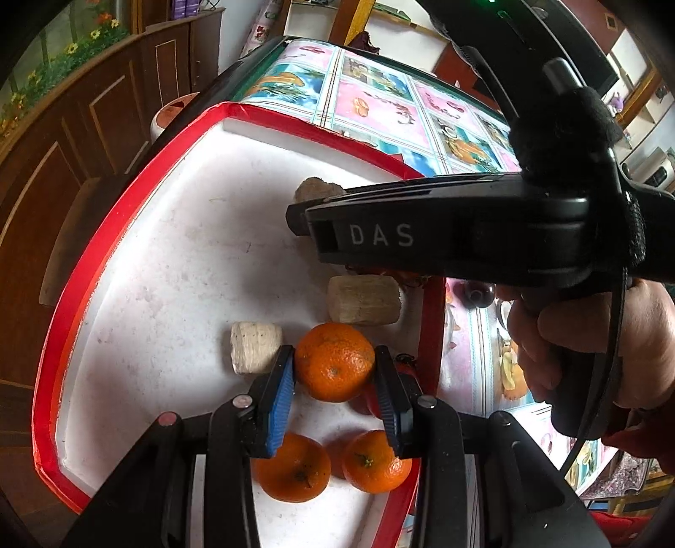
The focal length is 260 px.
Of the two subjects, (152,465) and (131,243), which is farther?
(131,243)

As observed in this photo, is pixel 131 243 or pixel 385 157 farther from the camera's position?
pixel 385 157

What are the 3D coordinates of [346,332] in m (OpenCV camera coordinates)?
(0.005, 0.020, 0.110)

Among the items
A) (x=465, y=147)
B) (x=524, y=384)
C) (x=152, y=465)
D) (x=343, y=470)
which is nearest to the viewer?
(x=152, y=465)

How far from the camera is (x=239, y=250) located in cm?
14.8

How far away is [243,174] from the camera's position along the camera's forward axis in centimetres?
17.1

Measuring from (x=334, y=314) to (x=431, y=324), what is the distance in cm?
6.1

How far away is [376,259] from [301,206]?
0.258ft

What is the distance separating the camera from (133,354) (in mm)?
106

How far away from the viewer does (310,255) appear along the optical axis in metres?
0.161

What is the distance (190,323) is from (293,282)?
64 millimetres

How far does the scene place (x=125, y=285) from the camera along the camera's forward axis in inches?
4.61

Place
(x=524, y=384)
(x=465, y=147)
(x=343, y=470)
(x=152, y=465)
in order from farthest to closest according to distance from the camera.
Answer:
(x=465, y=147), (x=524, y=384), (x=343, y=470), (x=152, y=465)

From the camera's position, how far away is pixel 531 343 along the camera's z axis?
0.267 ft

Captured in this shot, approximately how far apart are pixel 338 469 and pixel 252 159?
21.8cm

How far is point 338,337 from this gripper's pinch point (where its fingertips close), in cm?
2.6

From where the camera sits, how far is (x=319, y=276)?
0.158m

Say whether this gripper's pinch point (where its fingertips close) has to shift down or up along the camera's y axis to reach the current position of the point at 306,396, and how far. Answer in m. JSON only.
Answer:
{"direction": "down", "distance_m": 0.024}

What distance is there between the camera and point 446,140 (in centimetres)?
29.6

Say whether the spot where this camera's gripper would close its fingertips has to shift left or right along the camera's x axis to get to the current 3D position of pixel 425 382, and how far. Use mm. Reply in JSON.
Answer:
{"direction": "right", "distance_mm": 50}

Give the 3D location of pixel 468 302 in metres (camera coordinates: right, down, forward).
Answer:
(0.108, 0.014, 0.192)

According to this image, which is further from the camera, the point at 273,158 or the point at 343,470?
the point at 273,158

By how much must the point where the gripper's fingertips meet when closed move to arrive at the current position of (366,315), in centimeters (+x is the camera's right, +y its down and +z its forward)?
(1.7, -1.9, 0.4)

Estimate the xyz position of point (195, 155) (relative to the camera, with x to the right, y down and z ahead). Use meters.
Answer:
(-0.107, -0.100, 0.162)

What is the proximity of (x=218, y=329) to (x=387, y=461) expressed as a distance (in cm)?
10.8

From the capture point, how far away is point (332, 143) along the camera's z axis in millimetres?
186

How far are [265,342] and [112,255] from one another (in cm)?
10.9
